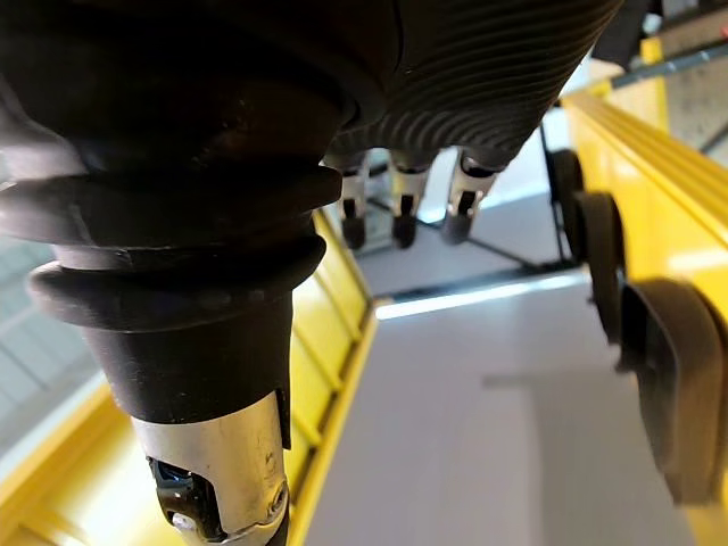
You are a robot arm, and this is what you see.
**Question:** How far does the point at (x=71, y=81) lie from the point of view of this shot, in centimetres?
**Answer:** 4.1 centimetres.

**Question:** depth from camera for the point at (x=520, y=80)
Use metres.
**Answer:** 0.077 metres.

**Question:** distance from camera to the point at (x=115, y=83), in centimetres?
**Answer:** 4.2 centimetres.

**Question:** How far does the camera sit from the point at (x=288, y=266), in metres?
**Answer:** 0.066 metres.

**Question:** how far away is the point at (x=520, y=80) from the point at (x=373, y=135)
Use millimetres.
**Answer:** 38 millimetres.

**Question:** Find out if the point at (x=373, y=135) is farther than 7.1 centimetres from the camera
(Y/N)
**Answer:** Y.

